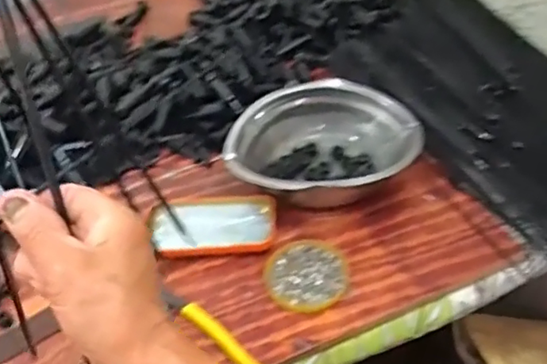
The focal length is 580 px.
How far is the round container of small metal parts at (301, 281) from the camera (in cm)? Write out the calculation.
Opposite edges: (263, 276), (349, 276)
Physical span: about 8.9 cm
Span in the image = 349 - 263 = 86 px
Distance = focal length * physical span / span in the image = 580 * 8.9 / 86 = 60.0 cm
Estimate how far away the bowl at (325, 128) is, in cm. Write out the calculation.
Opposite edges: (223, 144), (424, 144)
Physical span: about 24.3 cm
Span in the image = 424 - 223 = 201 px
Distance = focal length * physical span / span in the image = 580 * 24.3 / 201 = 70.1 cm
